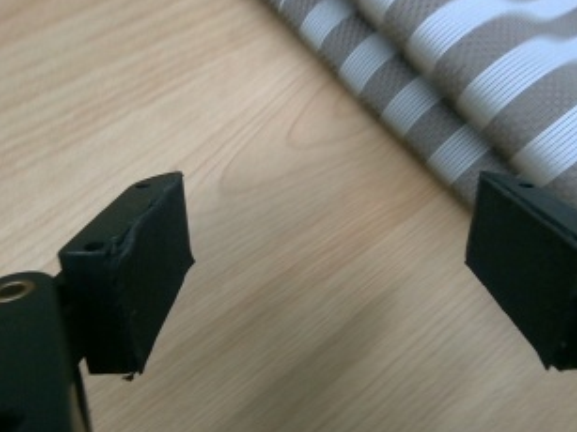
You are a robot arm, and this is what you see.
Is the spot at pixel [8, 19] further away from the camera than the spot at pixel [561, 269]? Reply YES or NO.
YES
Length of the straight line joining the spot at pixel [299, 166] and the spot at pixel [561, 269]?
About 9.1cm, straight-line.
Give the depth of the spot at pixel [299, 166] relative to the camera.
Looks like 14.6cm.
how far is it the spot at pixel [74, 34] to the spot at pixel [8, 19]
The distance is about 2.8cm.
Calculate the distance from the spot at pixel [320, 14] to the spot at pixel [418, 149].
6.4cm or so.
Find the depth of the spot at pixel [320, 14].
Its depth is about 15.3cm.
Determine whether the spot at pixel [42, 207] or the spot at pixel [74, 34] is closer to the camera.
The spot at pixel [42, 207], it seems.
